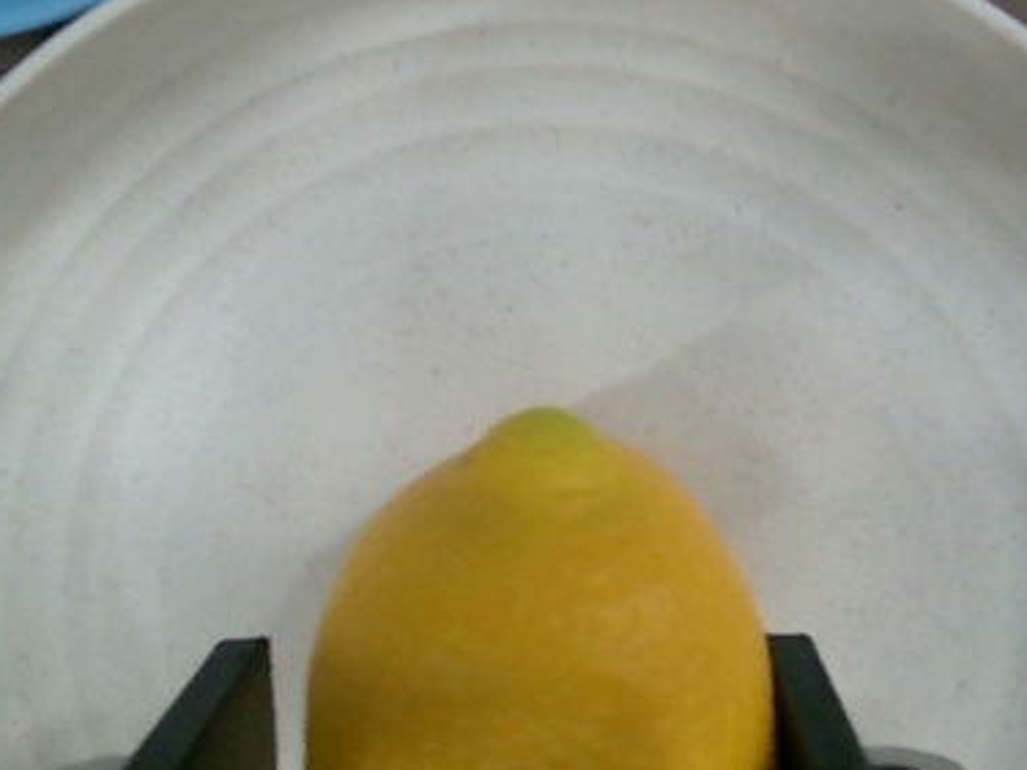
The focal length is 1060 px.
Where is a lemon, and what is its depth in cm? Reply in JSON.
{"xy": [538, 741], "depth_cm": 11.9}
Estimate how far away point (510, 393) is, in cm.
17.1
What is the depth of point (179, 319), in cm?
16.6
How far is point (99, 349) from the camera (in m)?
0.163
